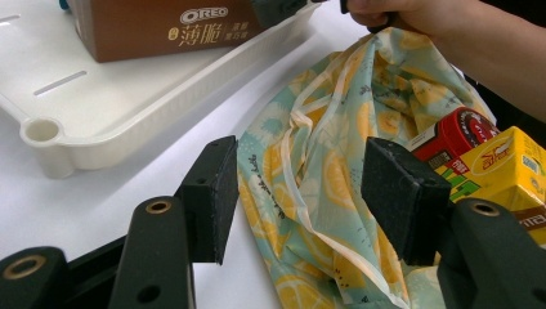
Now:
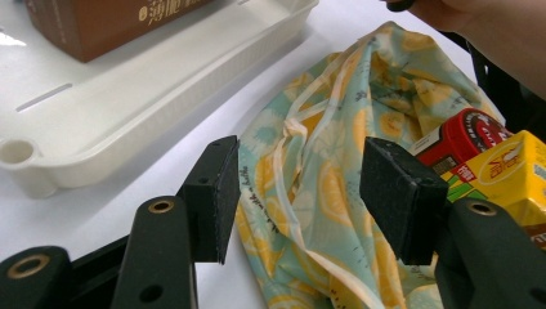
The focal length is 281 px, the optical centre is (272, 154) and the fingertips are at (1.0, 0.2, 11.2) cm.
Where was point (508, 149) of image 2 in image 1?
[498, 144]
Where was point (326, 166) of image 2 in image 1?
[331, 155]
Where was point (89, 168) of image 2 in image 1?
[109, 149]
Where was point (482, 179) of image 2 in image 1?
[474, 171]
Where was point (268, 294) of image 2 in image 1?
[275, 274]
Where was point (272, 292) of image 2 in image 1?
[279, 272]
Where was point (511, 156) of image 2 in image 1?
[502, 149]
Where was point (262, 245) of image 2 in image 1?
[269, 228]
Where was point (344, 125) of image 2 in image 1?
[347, 118]
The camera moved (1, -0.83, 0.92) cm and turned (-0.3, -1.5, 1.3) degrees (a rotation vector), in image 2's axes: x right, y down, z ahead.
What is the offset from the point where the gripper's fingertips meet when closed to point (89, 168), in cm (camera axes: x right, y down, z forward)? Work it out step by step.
In image 1: (109, 149)
Lens distortion: small
Without the rotation = (109, 149) rotated by (0.3, 1.5, -1.3) degrees = (119, 151)
Disparity in x = 119 - 89 = 30 px
Pixels from centre = 119 - 272 = -153 px
Depth = (focal length * move right - pixels from centre * move ahead) / disparity = (281 * 1 - (-153) * 0.92) / 30 = (281 - (-140.76)) / 30 = 421.76 / 30 = 14.1 cm
Right of the camera = (x - centre x) * depth / focal length = (89 - 272) * 14.1 / 281 = -9.2 cm
Down from the camera = (y - centre y) * depth / focal length = (168 - 154) * 14.1 / 281 = 0.7 cm
Offset = (right, down, depth) - fingertips = (-9.2, 0.7, 14.1) - (1.0, 0.2, 11.2) = (-10.2, 0.5, 2.9) cm
Between the fingers? no
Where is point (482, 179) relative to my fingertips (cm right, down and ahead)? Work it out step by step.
In image 1: (474, 171)
Lens distortion: small
Without the rotation = (474, 171) rotated by (0.3, 1.5, -1.3) degrees = (486, 165)
Disparity in y = 165 - 179 = -14 px
Pixels from centre = 165 - 154 = 11 px
Depth = (focal length * move down - pixels from centre * move ahead) / disparity = (281 * (-0.83) - 11 * 0.92) / (-14) = (-233.23 - 10.12) / (-14) = -243.35 / (-14) = 17.4 cm
Right of the camera = (x - centre x) * depth / focal length = (482 - 272) * 17.4 / 281 = 13.0 cm
Down from the camera = (y - centre y) * depth / focal length = (179 - 154) * 17.4 / 281 = 1.5 cm
Offset = (right, down, depth) - fingertips = (13.0, 1.5, 17.4) - (1.0, 0.2, 11.2) = (12.0, 1.3, 6.2) cm
Between the fingers? no
